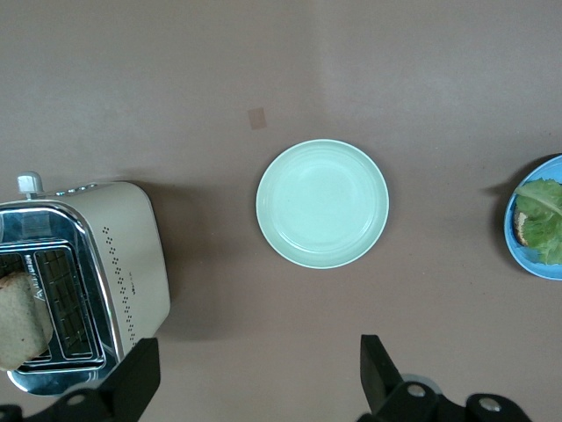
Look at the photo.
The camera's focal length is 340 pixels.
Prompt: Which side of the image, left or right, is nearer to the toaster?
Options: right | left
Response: left

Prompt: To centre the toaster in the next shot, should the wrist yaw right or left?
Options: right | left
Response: left

